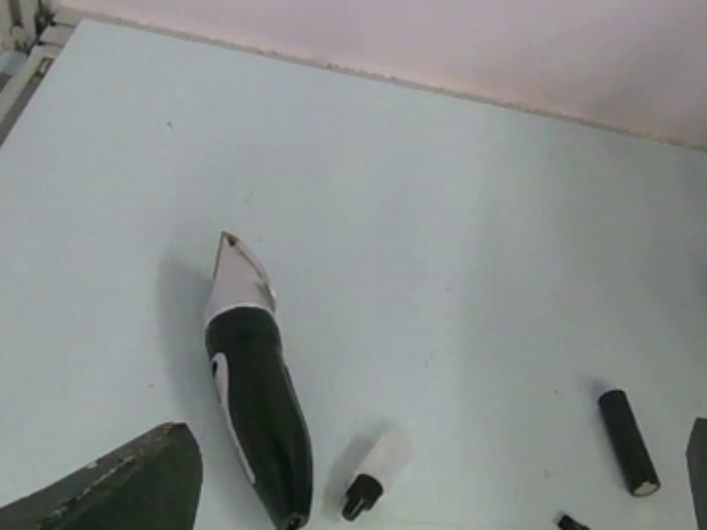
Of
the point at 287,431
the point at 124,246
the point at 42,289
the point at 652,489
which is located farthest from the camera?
the point at 124,246

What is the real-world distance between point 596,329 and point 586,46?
26.4cm

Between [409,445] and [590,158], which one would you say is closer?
[409,445]

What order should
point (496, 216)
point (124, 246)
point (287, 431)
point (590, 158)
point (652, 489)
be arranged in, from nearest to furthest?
point (287, 431), point (652, 489), point (124, 246), point (496, 216), point (590, 158)

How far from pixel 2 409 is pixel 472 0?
0.457 m

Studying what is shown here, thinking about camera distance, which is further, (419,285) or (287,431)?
(419,285)

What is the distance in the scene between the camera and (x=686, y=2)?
0.664 m

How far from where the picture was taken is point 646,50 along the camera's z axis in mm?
696

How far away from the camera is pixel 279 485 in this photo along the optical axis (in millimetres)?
423

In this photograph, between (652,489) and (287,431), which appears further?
(652,489)

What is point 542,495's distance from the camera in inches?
18.40

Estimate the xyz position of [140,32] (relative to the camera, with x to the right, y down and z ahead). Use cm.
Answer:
(-16.5, -18.1, 71.5)

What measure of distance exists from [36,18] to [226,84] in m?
0.175

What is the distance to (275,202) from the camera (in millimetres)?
605

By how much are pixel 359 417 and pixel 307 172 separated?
0.212 meters

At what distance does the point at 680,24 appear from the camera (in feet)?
2.225

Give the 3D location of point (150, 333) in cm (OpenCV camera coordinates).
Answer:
(-11.6, 4.1, 51.1)

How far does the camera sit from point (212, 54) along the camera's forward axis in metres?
0.710

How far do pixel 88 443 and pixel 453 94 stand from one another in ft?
1.447

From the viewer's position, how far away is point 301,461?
432 mm

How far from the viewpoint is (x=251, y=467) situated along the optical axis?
17.02 inches

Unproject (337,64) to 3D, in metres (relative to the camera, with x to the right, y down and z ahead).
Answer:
(-0.011, -0.169, 0.751)

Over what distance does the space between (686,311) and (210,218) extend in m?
0.336
